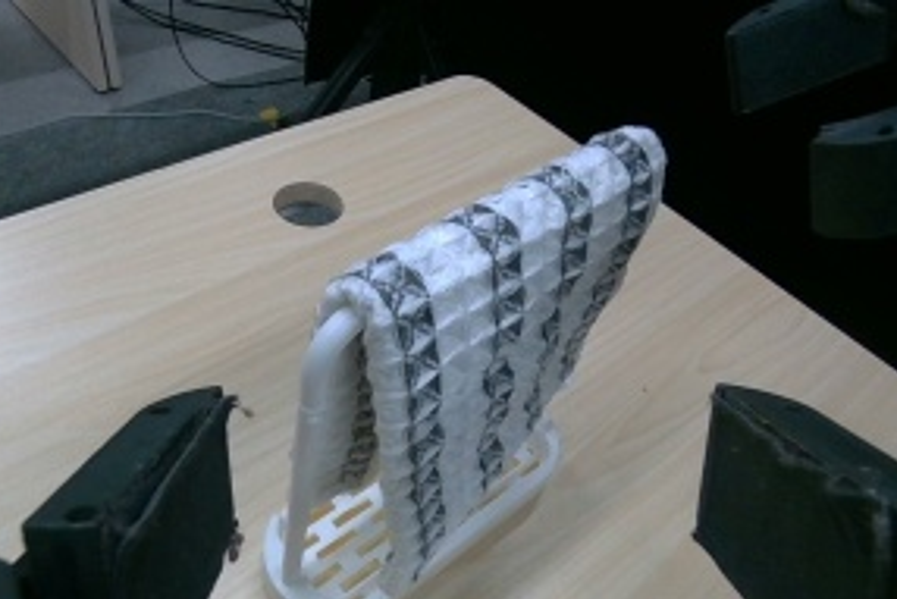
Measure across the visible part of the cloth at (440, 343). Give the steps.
Real span ≈ 15.1 cm
Opposite edges: (328, 497), (586, 146)
Apparent span = √((586 - 328)² + (497 - 146)²) = 436 px
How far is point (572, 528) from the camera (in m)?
0.354
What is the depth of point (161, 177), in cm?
47.5
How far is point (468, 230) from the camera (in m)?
0.178
